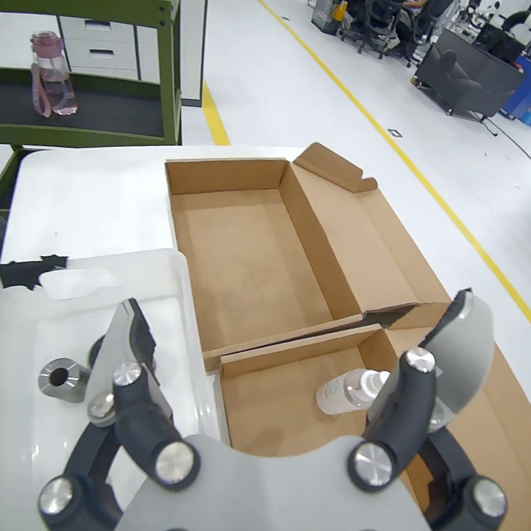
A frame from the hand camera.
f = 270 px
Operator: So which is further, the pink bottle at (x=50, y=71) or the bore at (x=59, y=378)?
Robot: The pink bottle.
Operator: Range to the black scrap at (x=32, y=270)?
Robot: 256 mm.
